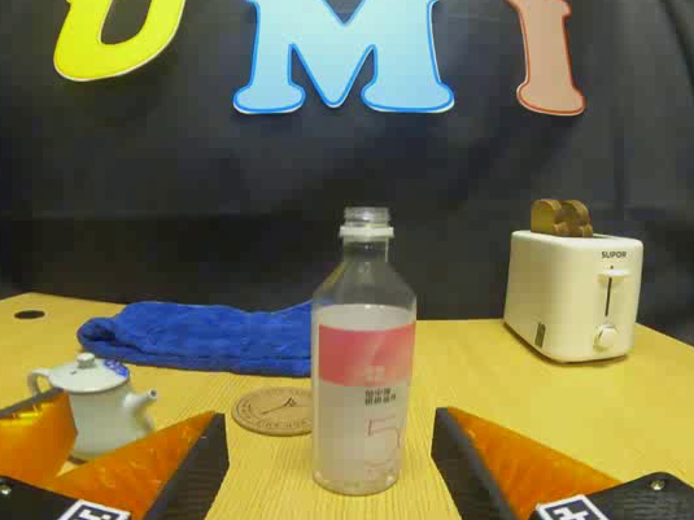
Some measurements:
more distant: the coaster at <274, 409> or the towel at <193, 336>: The towel
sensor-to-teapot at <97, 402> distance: 22.0 centimetres
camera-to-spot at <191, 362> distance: 42.7 centimetres
